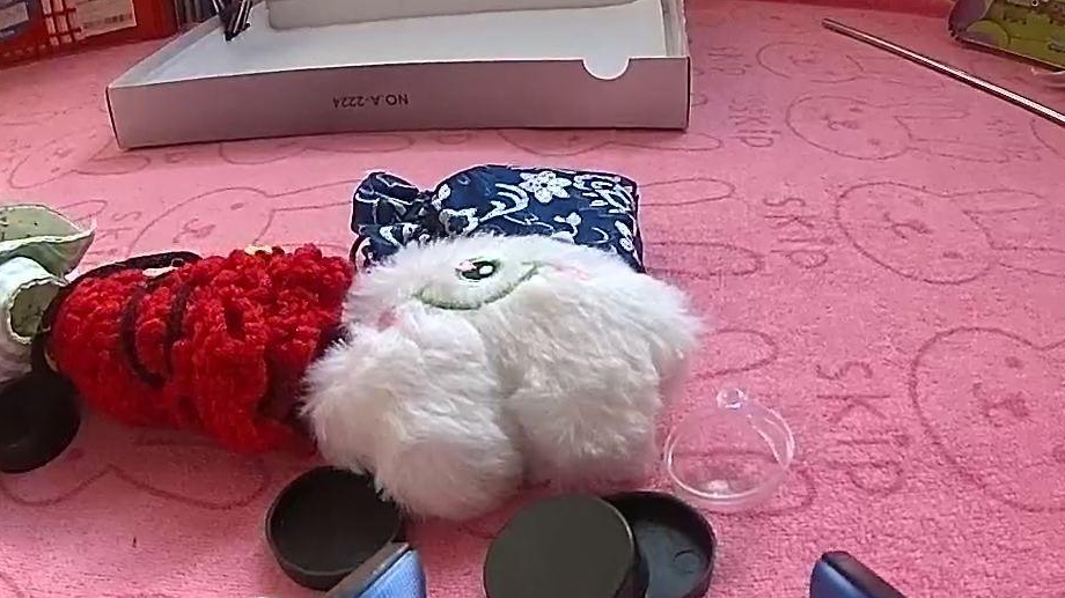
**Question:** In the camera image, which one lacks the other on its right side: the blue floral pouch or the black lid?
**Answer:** The blue floral pouch.

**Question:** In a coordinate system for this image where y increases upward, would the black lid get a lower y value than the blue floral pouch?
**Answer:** Yes.

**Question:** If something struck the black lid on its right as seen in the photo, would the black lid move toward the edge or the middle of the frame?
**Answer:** The edge.

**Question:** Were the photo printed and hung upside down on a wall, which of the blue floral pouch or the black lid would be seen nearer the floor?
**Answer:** The blue floral pouch.

